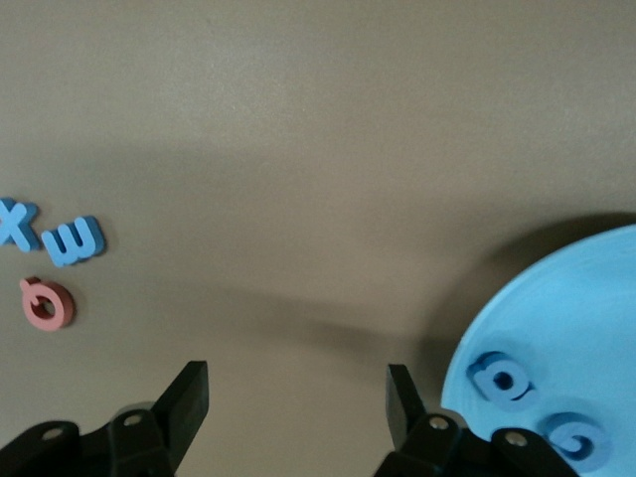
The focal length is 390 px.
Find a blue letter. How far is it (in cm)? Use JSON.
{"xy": [78, 240], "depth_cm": 23.7}
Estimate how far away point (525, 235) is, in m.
0.19
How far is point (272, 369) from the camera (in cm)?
23.8
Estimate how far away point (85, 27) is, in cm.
21.2
